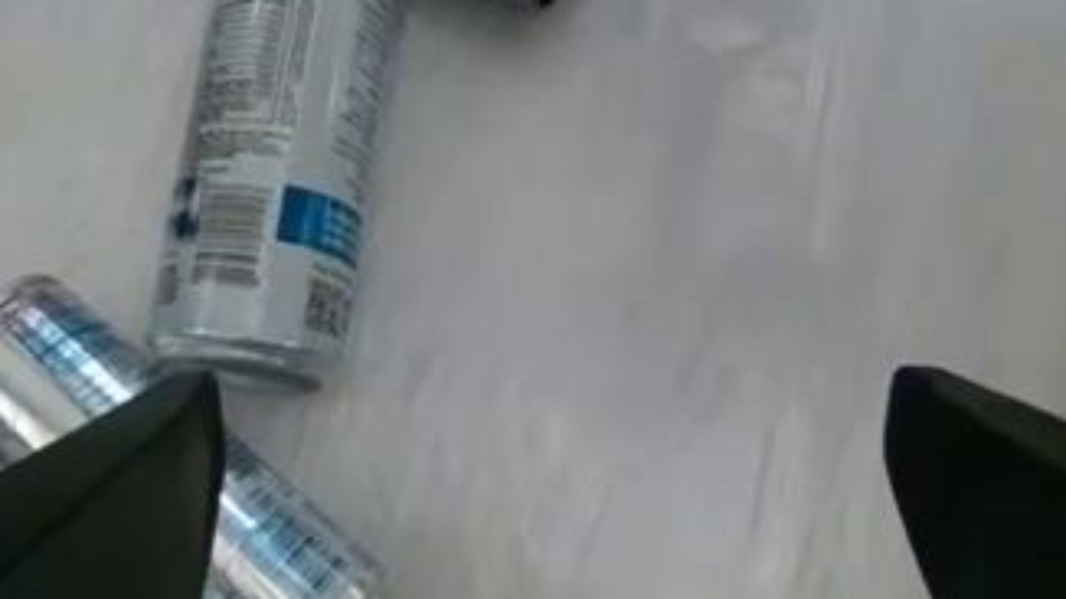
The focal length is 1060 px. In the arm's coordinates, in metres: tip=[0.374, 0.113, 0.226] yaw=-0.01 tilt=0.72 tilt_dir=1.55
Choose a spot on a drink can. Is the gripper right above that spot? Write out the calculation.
Drink can: pixel (269, 201)
Spot straight below the gripper: (474, 584)
Offset right in the image: about -0.060 m
Offset up in the image: about 0.099 m
Image right, in the arm's axes = (cos(yaw), sin(yaw)) = (cos(-0.01), sin(-0.01)) = (1.000, -0.010)
Image up, in the arm's axes = (-sin(yaw), cos(yaw)) = (0.010, 1.000)
Move = offset right * image right + offset up * image up = -0.060 * (1.000, -0.010) + 0.099 * (0.010, 1.000) = (-0.059, 0.100) m
Goal = tip + move = (0.374, 0.113) + (-0.059, 0.100) = (0.315, 0.213) m
Distance to move = sqrt((-0.059)^2 + 0.100^2) = 0.116 m
Lined up (within 0.02 m)? 0.116 >= 0.02, so no
